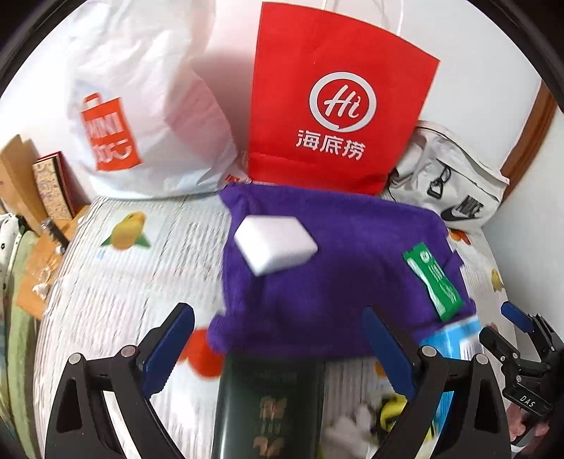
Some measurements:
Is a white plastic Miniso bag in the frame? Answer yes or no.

Yes.

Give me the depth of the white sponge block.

About 0.205 m.

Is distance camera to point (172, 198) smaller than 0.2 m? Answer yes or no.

No.

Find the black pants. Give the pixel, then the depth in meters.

No black pants visible.

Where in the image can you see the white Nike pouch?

(454, 180)

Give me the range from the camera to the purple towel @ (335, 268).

About 0.262 m.

